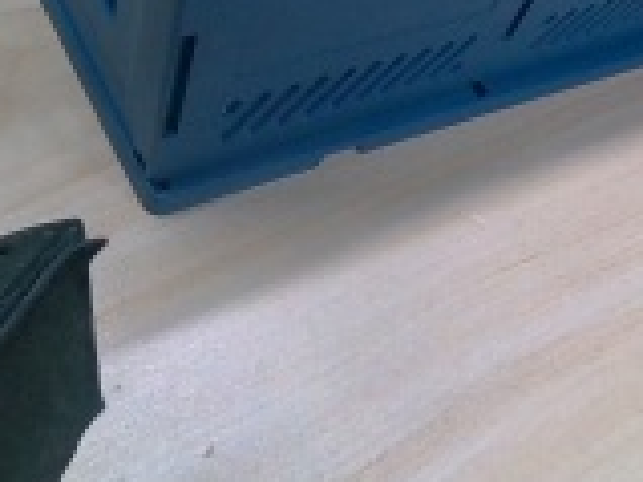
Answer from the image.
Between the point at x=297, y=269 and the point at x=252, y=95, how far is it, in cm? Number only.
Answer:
3.6
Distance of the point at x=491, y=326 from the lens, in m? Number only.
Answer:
0.181
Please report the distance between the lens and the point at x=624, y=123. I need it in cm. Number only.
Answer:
22.5
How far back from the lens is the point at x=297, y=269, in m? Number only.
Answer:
0.175
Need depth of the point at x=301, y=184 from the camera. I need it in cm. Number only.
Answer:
18.6
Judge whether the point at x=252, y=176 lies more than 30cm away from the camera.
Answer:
nope
